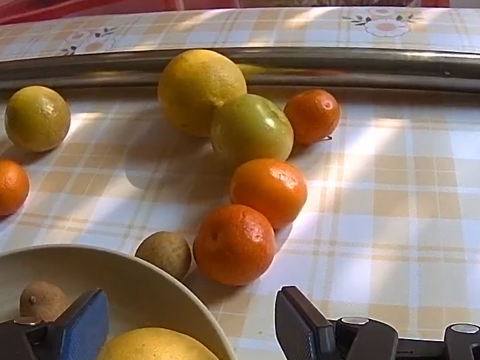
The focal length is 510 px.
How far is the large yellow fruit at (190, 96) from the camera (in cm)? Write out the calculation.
Actual size ≈ 5.4 cm
Edges: (168, 122), (226, 56)
Apparent size = √((226 - 168)² + (122 - 56)²) = 88 px
Distance = focal length × actual size / apparent size = 510 × 5.4 / 88 = 31.3 cm
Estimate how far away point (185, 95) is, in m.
0.301
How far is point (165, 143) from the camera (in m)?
0.336
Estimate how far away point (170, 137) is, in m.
0.339
